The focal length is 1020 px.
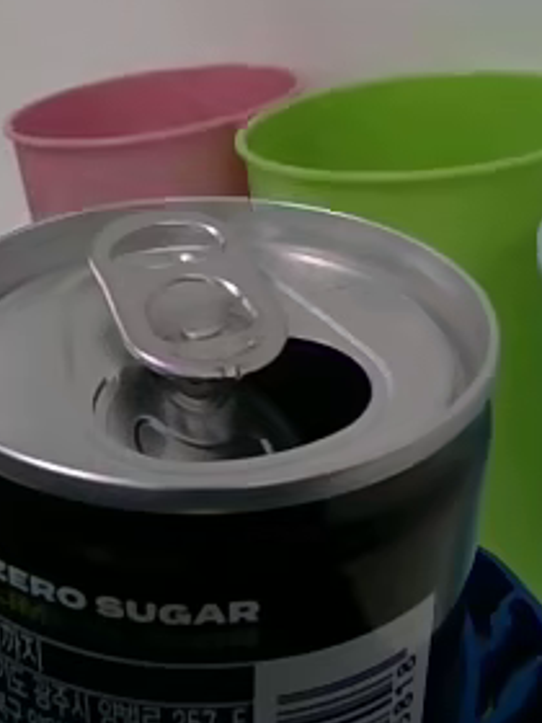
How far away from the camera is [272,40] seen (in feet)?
1.934

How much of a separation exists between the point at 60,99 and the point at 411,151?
8.38 inches

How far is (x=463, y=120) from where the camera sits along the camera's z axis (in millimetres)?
506

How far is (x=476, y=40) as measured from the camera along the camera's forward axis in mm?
499

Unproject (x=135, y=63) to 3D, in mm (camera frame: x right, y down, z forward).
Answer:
(-95, -209, 687)

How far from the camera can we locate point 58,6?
2.355 feet

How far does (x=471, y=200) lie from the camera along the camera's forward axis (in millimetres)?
373

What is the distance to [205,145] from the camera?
47.5 cm

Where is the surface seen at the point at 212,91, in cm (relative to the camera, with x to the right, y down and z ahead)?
(-3.5, -16.4, 60.2)

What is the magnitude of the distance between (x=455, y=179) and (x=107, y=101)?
30.3cm

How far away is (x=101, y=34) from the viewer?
0.698m

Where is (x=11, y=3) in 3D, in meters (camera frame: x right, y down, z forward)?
(-0.204, -0.281, 0.759)

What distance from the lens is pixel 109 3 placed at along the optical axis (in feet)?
2.219

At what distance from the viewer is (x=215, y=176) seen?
48.2 centimetres

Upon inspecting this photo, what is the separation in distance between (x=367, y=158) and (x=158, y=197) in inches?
4.34
